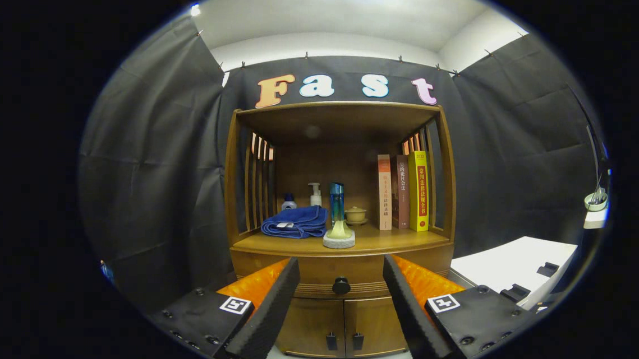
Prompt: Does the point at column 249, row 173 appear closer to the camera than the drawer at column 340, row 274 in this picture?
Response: no

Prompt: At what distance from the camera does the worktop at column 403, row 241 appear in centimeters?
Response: 42.0 cm

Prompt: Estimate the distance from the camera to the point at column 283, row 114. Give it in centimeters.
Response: 50.2 cm

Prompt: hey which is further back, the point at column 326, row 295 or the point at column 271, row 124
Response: the point at column 271, row 124

